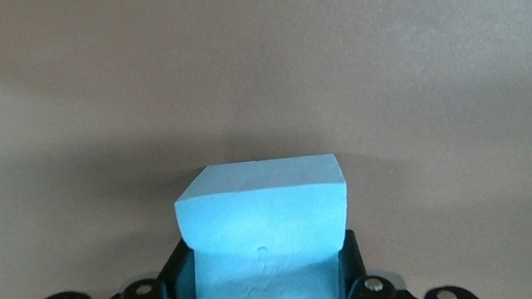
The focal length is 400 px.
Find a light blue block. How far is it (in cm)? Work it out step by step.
Pixel: (262, 225)
Endpoints: (194, 261), (337, 250)
Size in pixels = sqrt((337 - 194)^2 + (261 - 250)^2) = 143 px
True size ≈ 5.0 cm
Distance from the camera = focal length * true size / size in pixels = 400 * 5.0 / 143 = 14.0 cm
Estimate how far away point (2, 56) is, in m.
0.208
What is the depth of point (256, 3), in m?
0.199
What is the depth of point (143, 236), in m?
0.207
